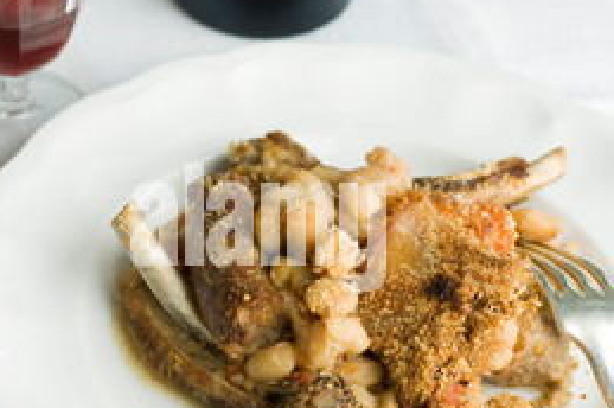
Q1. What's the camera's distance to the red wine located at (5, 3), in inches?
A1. 31.5

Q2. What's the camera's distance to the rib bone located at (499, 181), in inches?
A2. 30.5

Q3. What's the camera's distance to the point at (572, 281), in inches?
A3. 29.5

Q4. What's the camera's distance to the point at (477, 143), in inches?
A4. 32.4

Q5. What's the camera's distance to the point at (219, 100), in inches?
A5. 32.7

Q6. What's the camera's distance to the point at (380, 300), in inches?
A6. 28.3

